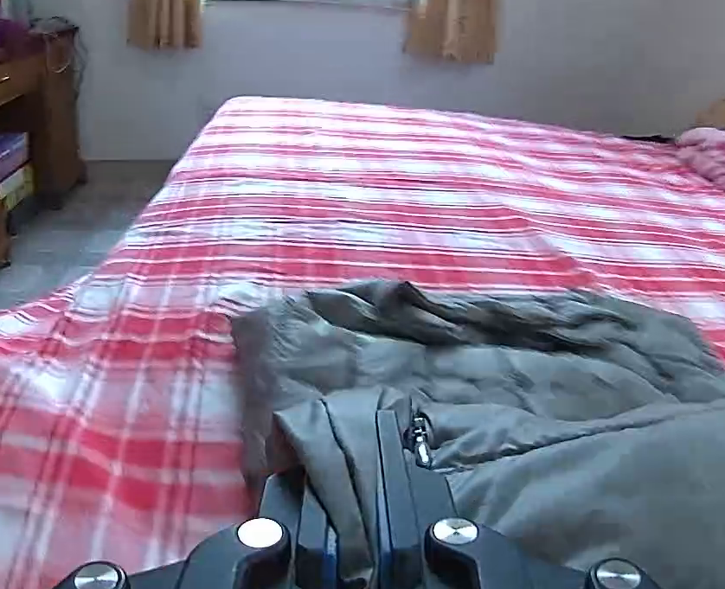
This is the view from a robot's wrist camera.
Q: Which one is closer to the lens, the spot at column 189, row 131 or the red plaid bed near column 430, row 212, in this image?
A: The red plaid bed near column 430, row 212.
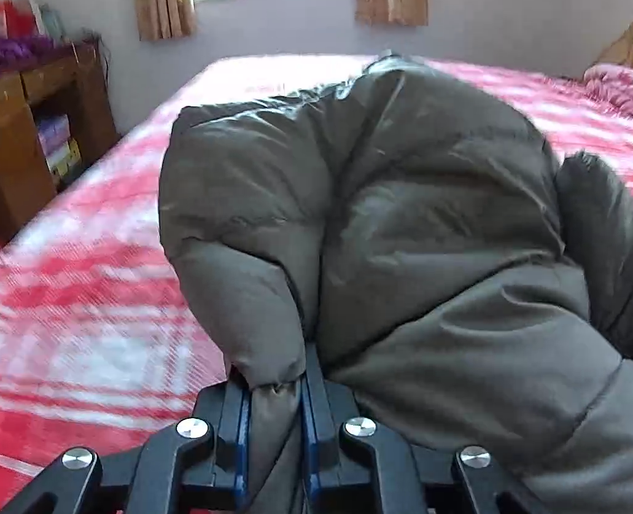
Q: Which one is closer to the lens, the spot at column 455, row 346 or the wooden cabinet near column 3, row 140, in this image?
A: The spot at column 455, row 346.
